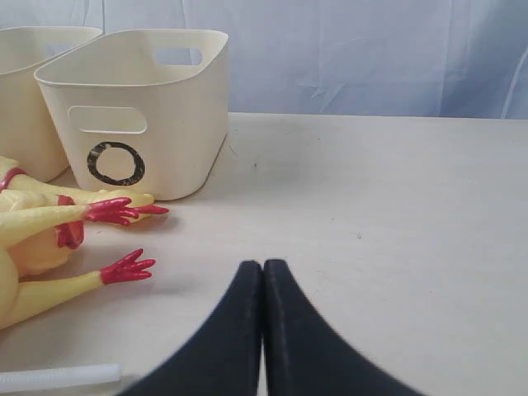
planar end effector move to the white tube	Left: 15 cm, then down: 15 cm
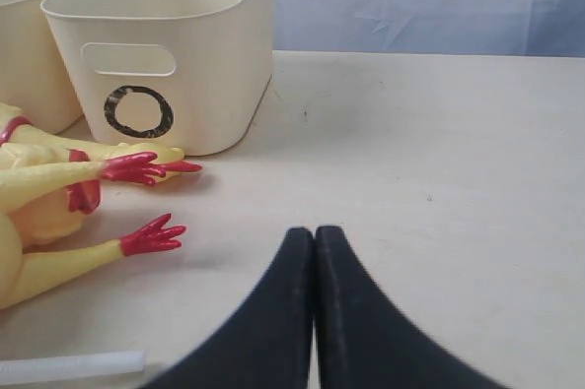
planar end effector move to the white tube at (69, 369)	Left: 14 cm, then down: 15 cm
